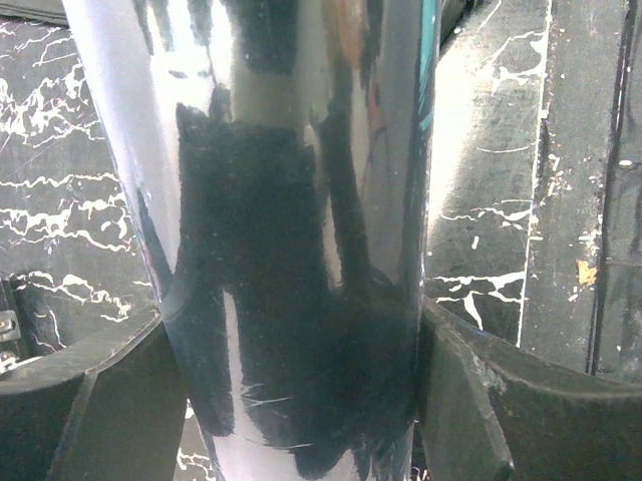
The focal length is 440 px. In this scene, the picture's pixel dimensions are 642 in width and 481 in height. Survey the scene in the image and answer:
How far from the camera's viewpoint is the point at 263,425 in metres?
0.097

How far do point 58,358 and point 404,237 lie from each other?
7.2 centimetres

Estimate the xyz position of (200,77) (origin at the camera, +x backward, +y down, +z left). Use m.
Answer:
(-0.063, -0.024, 0.018)

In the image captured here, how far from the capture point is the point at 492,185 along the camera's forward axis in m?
0.246

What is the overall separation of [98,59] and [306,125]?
3.5 centimetres

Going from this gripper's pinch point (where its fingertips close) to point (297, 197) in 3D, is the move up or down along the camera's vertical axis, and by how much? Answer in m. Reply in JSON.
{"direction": "up", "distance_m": 0.026}

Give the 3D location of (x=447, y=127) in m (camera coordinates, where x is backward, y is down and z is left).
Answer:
(-0.257, -0.066, -0.074)

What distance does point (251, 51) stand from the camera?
0.201 ft

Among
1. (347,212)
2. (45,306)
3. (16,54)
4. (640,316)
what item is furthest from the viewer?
(16,54)

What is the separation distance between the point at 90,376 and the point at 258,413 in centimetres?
3.7

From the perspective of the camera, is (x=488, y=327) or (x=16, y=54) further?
(x=16, y=54)

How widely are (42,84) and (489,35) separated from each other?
1.305 ft

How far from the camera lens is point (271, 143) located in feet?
0.222

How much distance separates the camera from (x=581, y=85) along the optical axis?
0.235m

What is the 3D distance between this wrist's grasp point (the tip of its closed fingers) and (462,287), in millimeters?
135

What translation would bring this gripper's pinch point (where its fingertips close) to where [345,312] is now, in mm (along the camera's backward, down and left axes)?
(64, -5, -11)

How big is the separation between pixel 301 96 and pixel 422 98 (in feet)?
0.078

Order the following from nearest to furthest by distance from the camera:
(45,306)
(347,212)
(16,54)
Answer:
(347,212), (45,306), (16,54)

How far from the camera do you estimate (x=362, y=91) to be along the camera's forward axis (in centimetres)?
6.8

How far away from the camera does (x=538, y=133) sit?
0.782ft

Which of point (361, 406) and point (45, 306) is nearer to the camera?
point (361, 406)

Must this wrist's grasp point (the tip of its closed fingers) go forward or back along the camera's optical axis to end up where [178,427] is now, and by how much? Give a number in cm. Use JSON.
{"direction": "back", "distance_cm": 2.9}

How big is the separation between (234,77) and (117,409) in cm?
6.6

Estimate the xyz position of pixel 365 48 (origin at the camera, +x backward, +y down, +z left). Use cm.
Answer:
(-6.5, -2.9, -0.7)

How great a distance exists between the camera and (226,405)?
0.096 meters

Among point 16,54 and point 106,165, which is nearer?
point 106,165

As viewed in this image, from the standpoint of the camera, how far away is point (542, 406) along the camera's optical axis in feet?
0.204
